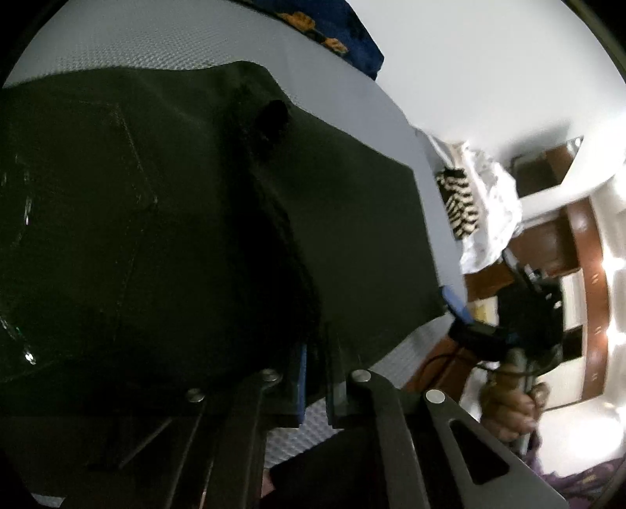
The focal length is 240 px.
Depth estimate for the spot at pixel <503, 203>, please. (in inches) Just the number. 36.8
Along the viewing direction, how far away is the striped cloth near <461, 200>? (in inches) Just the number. 28.5
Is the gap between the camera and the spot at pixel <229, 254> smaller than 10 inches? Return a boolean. True
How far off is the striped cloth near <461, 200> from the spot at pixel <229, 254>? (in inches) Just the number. 33.8
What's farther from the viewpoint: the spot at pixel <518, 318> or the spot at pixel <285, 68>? spot at pixel <285, 68>
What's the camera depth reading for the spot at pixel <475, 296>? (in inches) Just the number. 110.4
